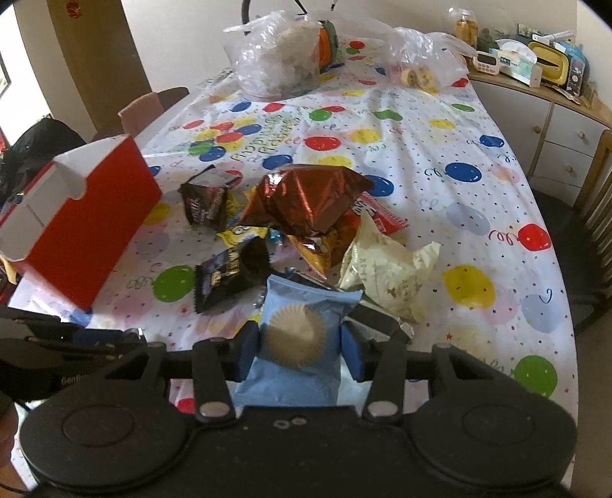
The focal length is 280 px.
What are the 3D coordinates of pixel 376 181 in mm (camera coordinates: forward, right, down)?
(318, 89, -94)

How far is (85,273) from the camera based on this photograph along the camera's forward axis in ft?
0.852

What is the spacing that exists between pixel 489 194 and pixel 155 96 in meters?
0.970

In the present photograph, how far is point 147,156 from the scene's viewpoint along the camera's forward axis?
47.4 centimetres

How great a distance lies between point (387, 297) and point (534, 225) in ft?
0.712

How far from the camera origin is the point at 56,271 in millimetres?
218

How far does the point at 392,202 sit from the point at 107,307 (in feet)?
1.108

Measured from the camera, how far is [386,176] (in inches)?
12.67

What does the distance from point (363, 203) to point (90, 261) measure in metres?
0.309

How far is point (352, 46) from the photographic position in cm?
69.5

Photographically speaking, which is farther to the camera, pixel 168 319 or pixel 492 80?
pixel 492 80

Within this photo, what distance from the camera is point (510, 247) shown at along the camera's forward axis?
23.2 centimetres

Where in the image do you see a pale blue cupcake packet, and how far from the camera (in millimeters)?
(298, 337), 136 millimeters

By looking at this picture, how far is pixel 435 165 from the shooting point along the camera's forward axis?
0.322m

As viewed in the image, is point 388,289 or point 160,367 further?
point 388,289

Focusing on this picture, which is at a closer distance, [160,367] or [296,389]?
[160,367]

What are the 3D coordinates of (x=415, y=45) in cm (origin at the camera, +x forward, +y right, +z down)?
(41.5, 23.0, -43.1)

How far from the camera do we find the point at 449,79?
44.0cm
